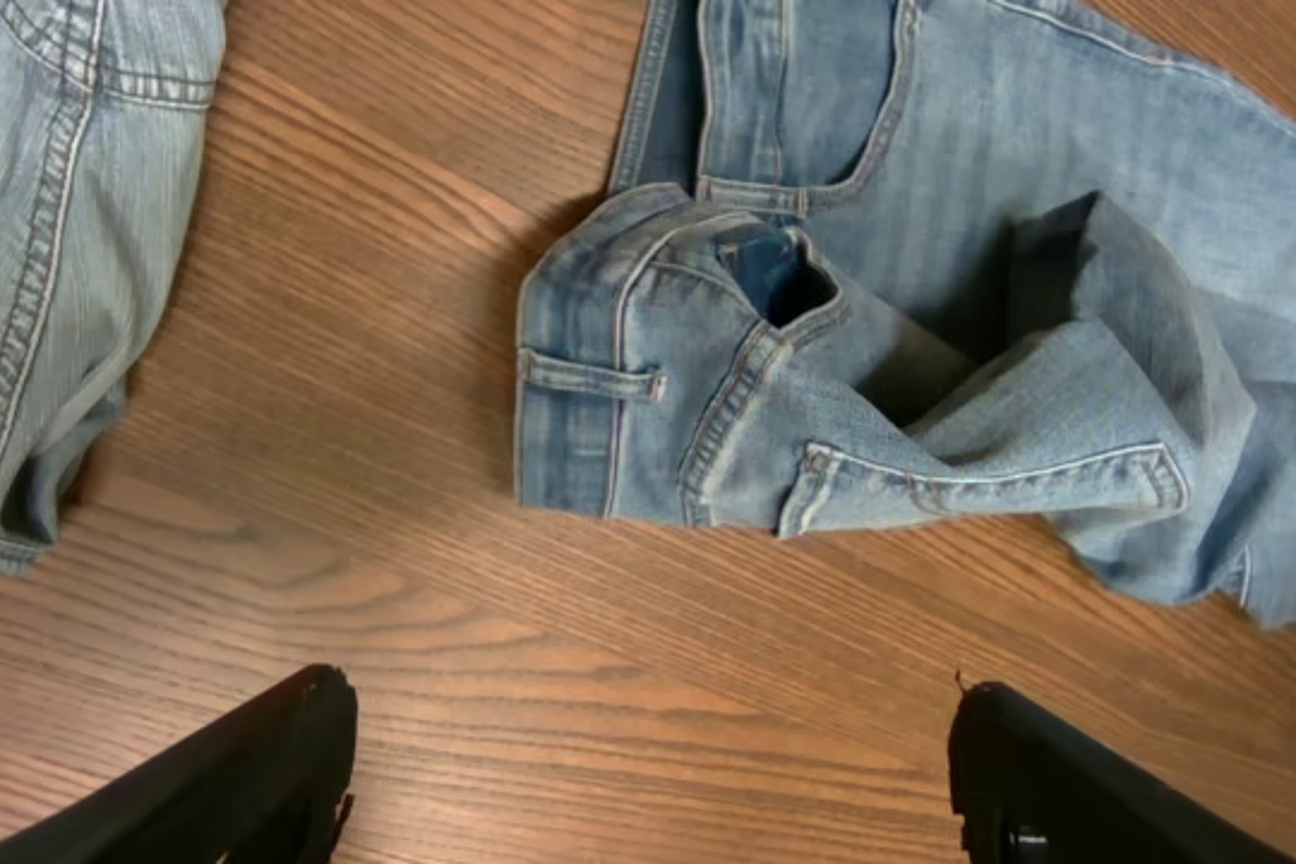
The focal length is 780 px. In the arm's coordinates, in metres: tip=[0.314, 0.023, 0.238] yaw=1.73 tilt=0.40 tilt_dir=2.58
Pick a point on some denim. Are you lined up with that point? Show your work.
Denim: pixel (51, 92)
Spot straight below the gripper: (499, 424)
Offset right in the picture ≈ -0.141 m
Offset up in the picture ≈ 0.115 m
Picture right, in the arm's axes = (cos(yaw), sin(yaw)) = (cos(1.73), sin(1.73)) = (-0.159, 0.987)
Picture up, in the arm's axes = (-sin(yaw), cos(yaw)) = (-0.987, -0.159)
Move = offset right * picture right + offset up * picture up = -0.141 * (-0.159, 0.987) + 0.115 * (-0.987, -0.159) = (-0.091, -0.157) m
Target = tip + move = (0.314, 0.023) + (-0.091, -0.157) = (0.223, -0.134) m
Length of the move = sqrt((-0.091)^2 + (-0.157)^2) = 0.181 m
Lined up (within 0.02 m)? 0.181 >= 0.02, so no
